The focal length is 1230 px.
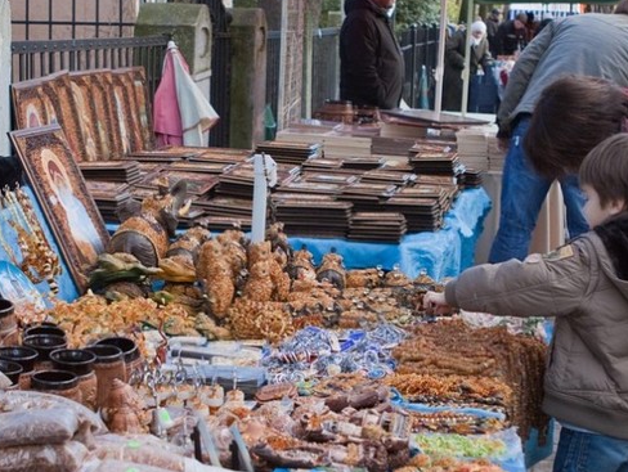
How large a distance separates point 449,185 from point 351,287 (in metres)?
1.82

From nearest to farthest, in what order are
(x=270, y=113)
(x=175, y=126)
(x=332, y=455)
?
(x=332, y=455) < (x=175, y=126) < (x=270, y=113)

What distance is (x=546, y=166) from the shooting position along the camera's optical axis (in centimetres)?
440

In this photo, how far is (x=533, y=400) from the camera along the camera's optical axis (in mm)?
4038

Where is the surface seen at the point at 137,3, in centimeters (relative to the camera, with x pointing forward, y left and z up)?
(2188, 315, 415)

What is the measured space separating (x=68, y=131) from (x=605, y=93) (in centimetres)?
324

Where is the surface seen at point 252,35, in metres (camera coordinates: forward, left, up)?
(10.86, 0.54, 1.77)

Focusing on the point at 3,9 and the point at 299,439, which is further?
the point at 3,9

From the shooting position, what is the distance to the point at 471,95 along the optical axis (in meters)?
20.1

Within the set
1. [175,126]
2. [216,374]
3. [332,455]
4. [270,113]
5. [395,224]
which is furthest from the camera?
[270,113]

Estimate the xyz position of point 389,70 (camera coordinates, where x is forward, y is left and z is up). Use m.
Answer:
(10.02, -0.61, 1.35)

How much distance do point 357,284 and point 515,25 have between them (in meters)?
23.1

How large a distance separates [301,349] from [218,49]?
21.7 ft

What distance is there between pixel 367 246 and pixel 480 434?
7.46ft

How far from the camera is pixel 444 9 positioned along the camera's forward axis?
1006cm

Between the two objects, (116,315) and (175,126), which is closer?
(116,315)

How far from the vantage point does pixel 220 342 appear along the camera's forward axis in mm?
4400

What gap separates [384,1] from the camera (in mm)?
9765

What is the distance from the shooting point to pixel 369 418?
11.5 ft

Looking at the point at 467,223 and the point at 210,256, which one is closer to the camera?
the point at 210,256

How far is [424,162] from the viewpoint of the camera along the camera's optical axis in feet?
23.8

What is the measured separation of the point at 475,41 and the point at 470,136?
12476mm

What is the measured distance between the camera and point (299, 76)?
10.9 m
